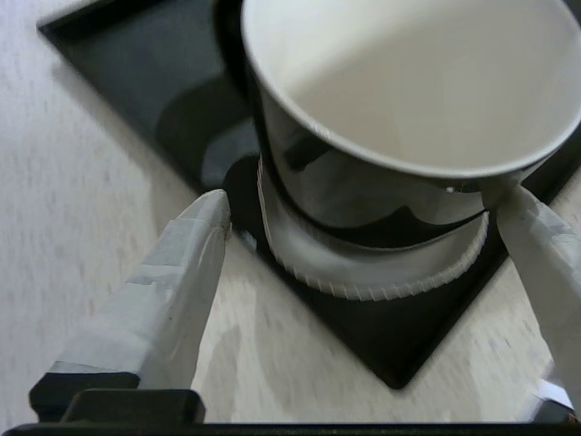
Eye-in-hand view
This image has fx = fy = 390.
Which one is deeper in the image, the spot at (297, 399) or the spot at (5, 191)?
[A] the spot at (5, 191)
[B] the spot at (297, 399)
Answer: [A] the spot at (5, 191)
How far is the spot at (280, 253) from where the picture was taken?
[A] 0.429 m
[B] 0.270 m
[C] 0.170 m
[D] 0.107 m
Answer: [C] 0.170 m
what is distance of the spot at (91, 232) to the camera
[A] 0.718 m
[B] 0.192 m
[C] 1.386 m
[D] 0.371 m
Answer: [B] 0.192 m
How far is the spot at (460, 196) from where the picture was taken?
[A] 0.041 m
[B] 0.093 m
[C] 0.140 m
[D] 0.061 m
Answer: [B] 0.093 m
